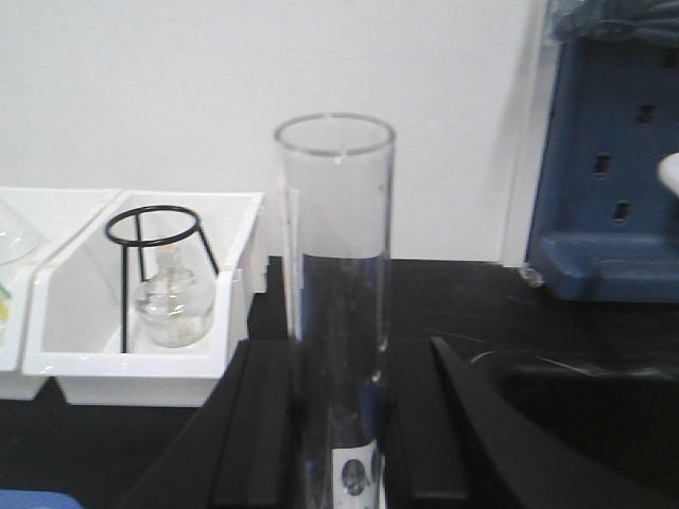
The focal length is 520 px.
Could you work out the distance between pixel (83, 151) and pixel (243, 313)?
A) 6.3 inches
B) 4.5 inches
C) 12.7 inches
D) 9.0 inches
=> C) 12.7 inches
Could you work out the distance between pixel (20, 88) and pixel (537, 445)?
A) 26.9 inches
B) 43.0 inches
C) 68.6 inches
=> A) 26.9 inches
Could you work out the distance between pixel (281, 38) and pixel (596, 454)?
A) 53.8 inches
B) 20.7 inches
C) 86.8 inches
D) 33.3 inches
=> B) 20.7 inches
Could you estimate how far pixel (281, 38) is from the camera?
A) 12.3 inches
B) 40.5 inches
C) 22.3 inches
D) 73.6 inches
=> C) 22.3 inches
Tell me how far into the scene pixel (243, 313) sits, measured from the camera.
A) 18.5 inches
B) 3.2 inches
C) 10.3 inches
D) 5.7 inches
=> A) 18.5 inches
